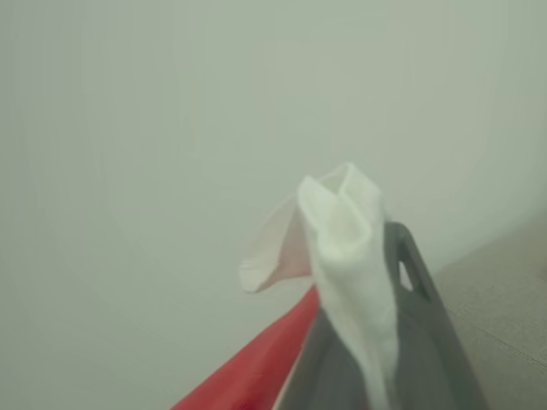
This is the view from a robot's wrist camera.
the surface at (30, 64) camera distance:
51.9 centimetres
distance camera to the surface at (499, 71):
72.2 centimetres
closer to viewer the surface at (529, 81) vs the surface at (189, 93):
the surface at (189, 93)
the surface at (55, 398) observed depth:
62.4 centimetres
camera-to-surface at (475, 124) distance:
73.9 centimetres
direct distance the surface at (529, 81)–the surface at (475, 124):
16.2 centimetres
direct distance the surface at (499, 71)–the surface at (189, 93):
55.2 centimetres
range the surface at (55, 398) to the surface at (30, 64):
41.5 centimetres
